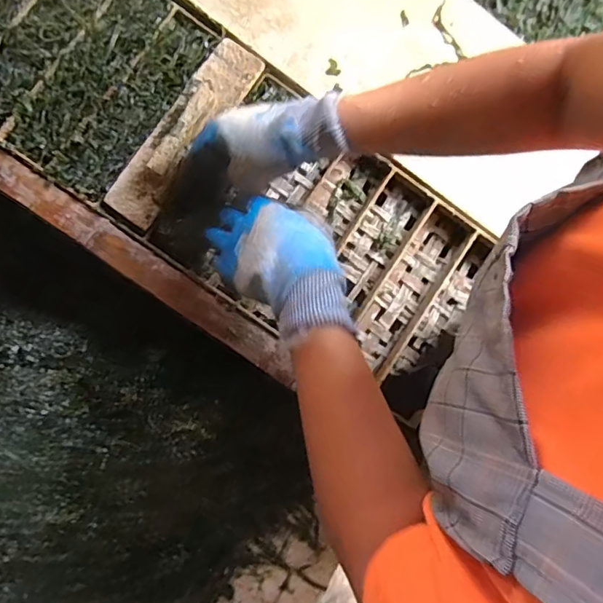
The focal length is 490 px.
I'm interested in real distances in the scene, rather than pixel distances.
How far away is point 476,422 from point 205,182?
35.1cm

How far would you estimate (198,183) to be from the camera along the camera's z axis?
19.30 inches

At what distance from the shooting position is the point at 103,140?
492mm

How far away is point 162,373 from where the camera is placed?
1.846ft

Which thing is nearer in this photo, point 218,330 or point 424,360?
point 218,330

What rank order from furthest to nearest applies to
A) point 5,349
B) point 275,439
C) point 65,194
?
point 275,439, point 5,349, point 65,194

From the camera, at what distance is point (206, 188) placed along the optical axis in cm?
49.2

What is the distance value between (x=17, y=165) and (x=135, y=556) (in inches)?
17.41

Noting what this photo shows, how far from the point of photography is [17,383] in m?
0.53

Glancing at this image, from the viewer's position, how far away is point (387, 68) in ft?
1.82

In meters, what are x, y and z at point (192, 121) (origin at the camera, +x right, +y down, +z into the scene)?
(-0.110, -0.182, 0.477)

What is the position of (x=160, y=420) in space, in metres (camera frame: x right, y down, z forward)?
(-0.157, 0.130, 0.544)

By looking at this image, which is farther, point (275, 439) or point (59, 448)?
point (275, 439)

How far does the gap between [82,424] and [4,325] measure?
0.15 meters

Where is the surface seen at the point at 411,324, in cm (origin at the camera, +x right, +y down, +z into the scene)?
(12.4, 2.4, 57.6)

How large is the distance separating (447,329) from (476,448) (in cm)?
35.4

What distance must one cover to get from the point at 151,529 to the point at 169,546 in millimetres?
29

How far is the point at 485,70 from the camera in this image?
35.1cm

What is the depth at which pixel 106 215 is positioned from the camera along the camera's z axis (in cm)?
49.5

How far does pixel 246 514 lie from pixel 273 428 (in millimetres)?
104

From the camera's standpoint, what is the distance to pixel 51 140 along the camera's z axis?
48.5 cm

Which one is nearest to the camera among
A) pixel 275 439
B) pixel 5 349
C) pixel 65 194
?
pixel 65 194

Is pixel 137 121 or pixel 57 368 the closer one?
pixel 137 121
